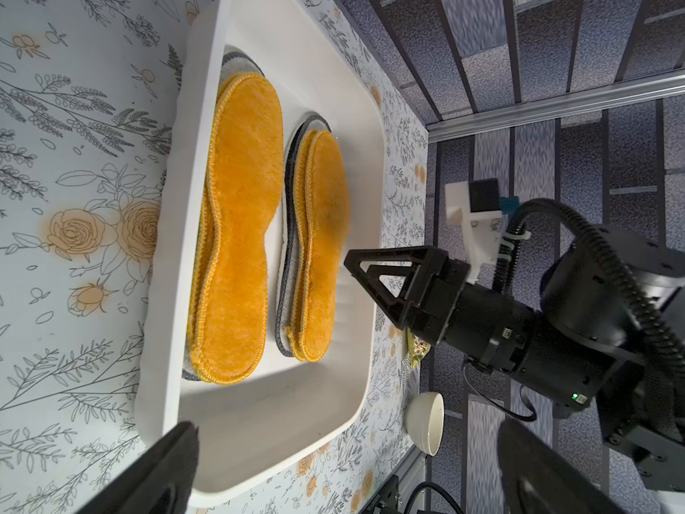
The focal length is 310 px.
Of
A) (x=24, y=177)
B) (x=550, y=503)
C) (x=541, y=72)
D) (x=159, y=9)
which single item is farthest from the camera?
(x=541, y=72)

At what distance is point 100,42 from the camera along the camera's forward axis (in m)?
0.197

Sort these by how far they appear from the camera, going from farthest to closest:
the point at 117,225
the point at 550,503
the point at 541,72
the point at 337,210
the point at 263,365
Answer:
the point at 541,72 → the point at 337,210 → the point at 263,365 → the point at 117,225 → the point at 550,503

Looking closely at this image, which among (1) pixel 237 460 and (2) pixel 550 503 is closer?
(2) pixel 550 503

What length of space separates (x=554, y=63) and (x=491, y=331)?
2.001 ft

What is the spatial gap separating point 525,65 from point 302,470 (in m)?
0.752

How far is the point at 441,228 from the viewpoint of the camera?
2.667 ft

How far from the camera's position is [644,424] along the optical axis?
0.188 meters

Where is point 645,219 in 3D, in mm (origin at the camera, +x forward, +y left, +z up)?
(602, -594, 68)

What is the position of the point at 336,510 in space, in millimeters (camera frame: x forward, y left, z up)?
(437, 9, -338)

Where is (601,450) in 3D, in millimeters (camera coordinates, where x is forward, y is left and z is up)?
(603, -511, -357)

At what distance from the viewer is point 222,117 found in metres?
0.234

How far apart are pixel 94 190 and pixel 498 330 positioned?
0.955ft

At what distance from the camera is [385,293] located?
0.270 metres

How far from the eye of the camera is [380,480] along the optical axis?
0.563m

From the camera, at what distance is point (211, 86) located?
186mm

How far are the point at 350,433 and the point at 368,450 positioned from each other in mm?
82

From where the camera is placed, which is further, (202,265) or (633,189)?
(633,189)

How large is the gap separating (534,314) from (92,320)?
1.008 feet

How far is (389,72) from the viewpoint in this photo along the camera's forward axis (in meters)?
0.624

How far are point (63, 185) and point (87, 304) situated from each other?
69 mm

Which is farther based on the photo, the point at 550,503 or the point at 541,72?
the point at 541,72

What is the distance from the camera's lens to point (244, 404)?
0.955 feet
